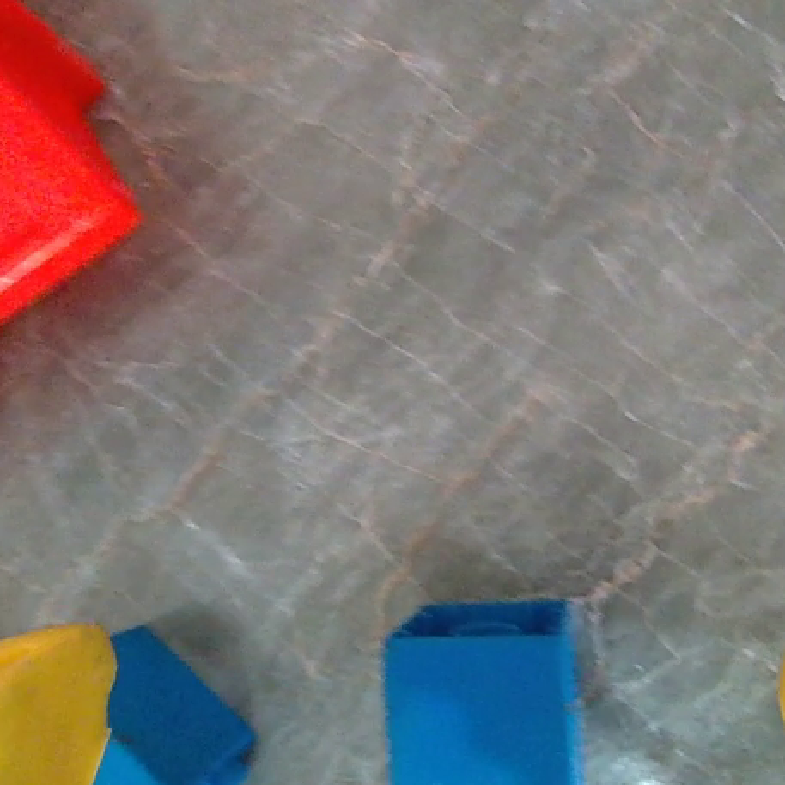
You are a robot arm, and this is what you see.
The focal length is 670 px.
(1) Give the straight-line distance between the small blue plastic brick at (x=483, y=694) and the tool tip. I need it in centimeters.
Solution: 2.3 centimeters
